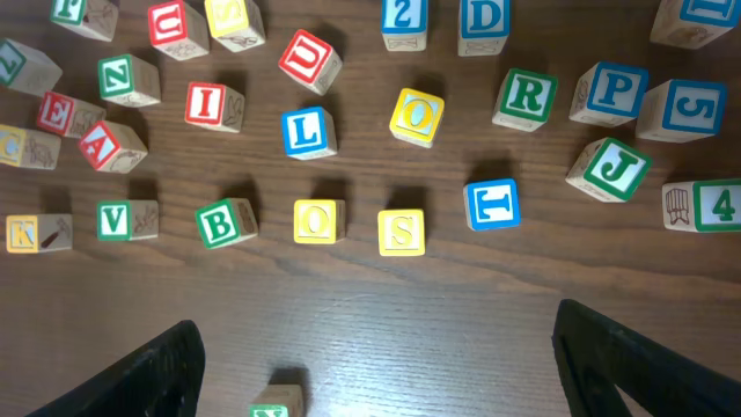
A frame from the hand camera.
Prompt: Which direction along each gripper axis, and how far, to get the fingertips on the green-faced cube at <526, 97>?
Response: Right by 9.9 cm; up by 3.6 cm; forward by 17.1 cm

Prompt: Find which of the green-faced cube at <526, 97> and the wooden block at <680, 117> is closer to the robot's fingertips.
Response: Nearer: the green-faced cube

